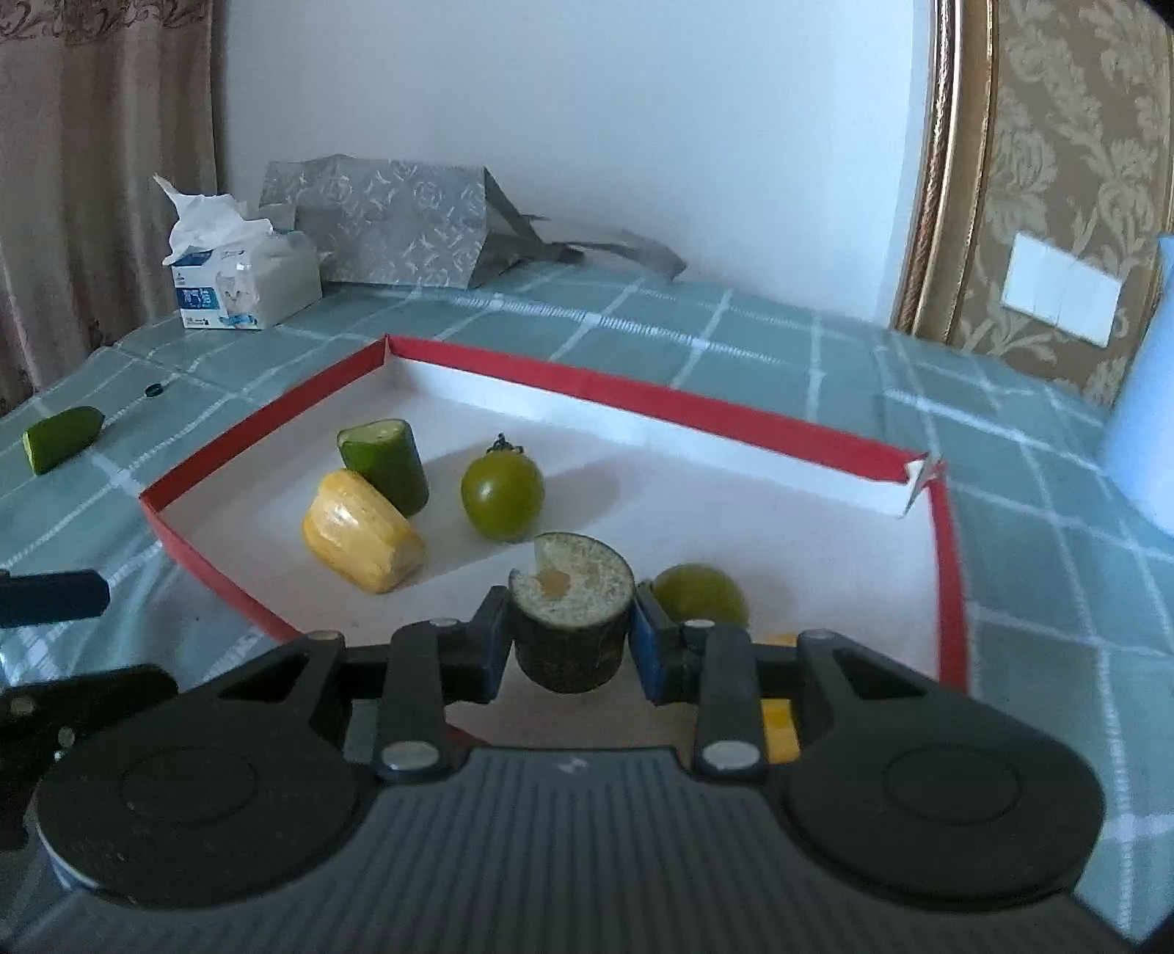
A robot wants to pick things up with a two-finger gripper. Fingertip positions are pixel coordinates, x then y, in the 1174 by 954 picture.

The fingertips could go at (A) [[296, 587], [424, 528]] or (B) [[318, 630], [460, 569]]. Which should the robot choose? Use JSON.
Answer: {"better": "A", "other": "slips"}

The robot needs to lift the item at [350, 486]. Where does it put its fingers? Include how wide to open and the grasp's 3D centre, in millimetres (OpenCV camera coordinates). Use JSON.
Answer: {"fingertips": [[294, 514], [463, 586]], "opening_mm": 90, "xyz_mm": [-80, 33, 207]}

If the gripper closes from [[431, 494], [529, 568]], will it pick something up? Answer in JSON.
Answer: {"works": false, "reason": "slips"}

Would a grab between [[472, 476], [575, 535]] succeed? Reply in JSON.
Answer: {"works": true}

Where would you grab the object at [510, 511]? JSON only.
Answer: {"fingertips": [[440, 517], [568, 511]]}

